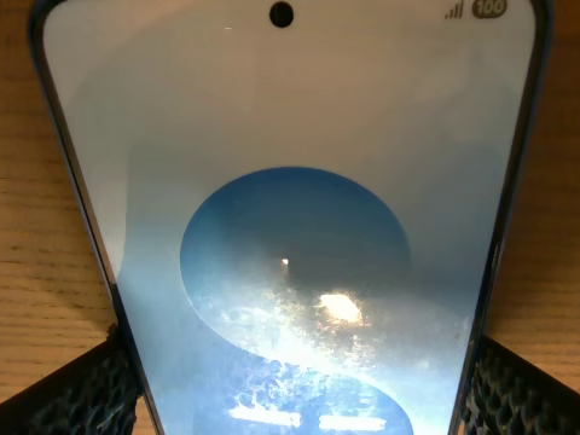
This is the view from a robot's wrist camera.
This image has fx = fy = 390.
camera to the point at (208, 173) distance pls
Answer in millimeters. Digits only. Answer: 67
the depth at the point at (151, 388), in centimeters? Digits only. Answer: 9.3
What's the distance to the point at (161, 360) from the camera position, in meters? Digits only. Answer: 0.087
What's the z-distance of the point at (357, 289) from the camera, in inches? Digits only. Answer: 3.0
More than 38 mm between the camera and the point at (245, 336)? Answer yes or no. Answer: yes
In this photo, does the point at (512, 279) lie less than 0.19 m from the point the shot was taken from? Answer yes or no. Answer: yes
